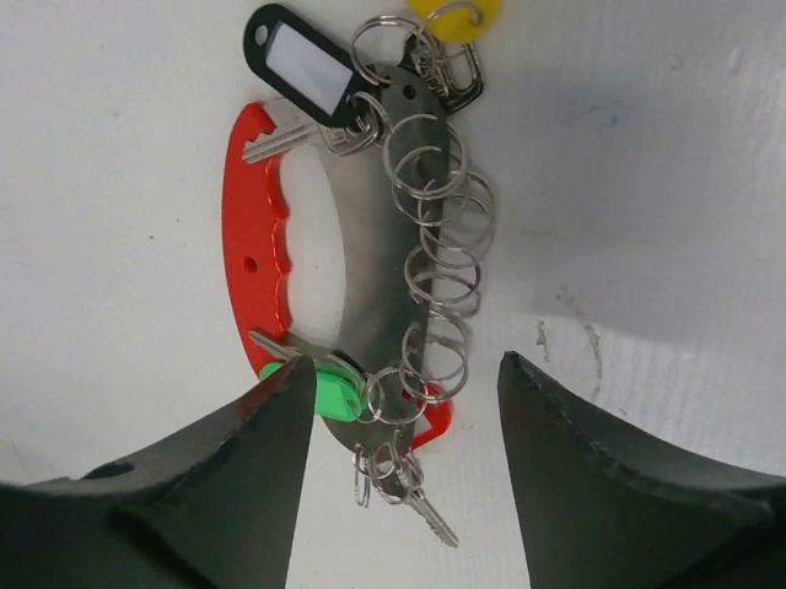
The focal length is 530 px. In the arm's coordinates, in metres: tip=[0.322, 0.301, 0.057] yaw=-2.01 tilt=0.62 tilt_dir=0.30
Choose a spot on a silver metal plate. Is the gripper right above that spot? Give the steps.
Silver metal plate: at (375, 276)
Spot straight below the gripper: (458, 305)
Gap right in the image ≈ -0.030 m
Gap up in the image ≈ 0.007 m
Image right, in the arm's axes = (cos(yaw), sin(yaw)) = (cos(-2.01), sin(-2.01)) = (-0.425, -0.905)
Image up, in the arm's axes = (-sin(yaw), cos(yaw)) = (0.905, -0.425)
Move = gap right · image right + gap up · image up = -0.030 · (-0.425, -0.905) + 0.007 · (0.905, -0.425) = (0.019, 0.024) m
Goal = tip + move = (0.322, 0.301) + (0.019, 0.024) = (0.341, 0.325) m
Distance to move = √(0.019² + 0.024²) = 0.031 m
Lined up (within 0.02 m)? 0.031 ≥ 0.02, so no
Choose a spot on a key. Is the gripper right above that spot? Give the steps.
Key: at (270, 145)
Spot straight below the gripper: (458, 305)
Gap right in the image ≈ -0.067 m
Gap up in the image ≈ 0.050 m
Image right, in the arm's axes = (cos(yaw), sin(yaw)) = (cos(-2.01), sin(-2.01)) = (-0.425, -0.905)
Image up, in the arm's axes = (-sin(yaw), cos(yaw)) = (0.905, -0.425)
Move = gap right · image right + gap up · image up = -0.067 · (-0.425, -0.905) + 0.050 · (0.905, -0.425) = (0.074, 0.039) m
Goal = tip + move = (0.322, 0.301) + (0.074, 0.039) = (0.396, 0.340) m
Distance to move = √(0.074² + 0.039²) = 0.084 m
Lined up (within 0.02 m)? 0.084 ≥ 0.02, so no
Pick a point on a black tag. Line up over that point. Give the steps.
Black tag: at (301, 59)
Spot straight below the gripper: (458, 305)
Gap right in the image ≈ -0.050 m
Gap up in the image ≈ 0.078 m
Image right, in the arm's axes = (cos(yaw), sin(yaw)) = (cos(-2.01), sin(-2.01)) = (-0.425, -0.905)
Image up, in the arm's axes = (-sin(yaw), cos(yaw)) = (0.905, -0.425)
Move = gap right · image right + gap up · image up = -0.050 · (-0.425, -0.905) + 0.078 · (0.905, -0.425) = (0.092, 0.012) m
Goal = tip + move = (0.322, 0.301) + (0.092, 0.012) = (0.414, 0.313) m
Distance to move = √(0.092² + 0.012²) = 0.093 m
Lined up to begin with (within 0.02 m)? 0.093 ≥ 0.02, so no
